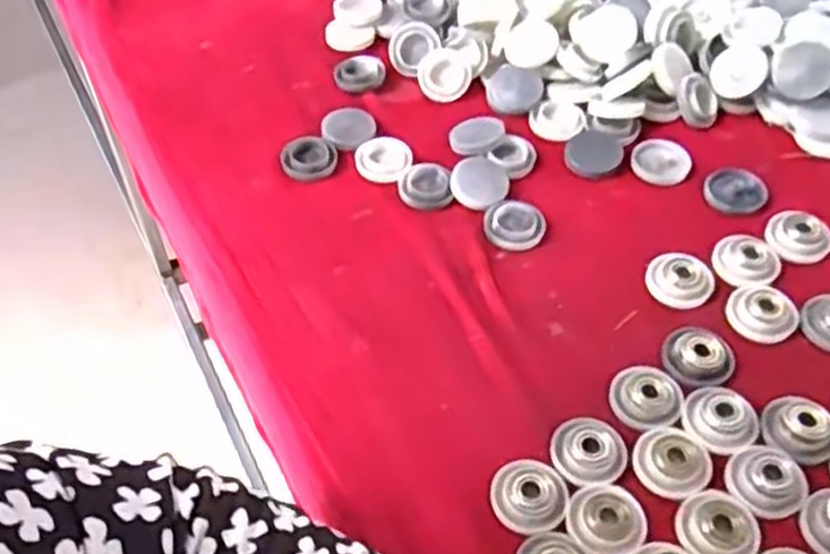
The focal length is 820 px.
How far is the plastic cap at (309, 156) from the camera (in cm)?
50.2
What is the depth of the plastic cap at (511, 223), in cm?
46.9
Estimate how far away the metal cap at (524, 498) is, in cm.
36.8
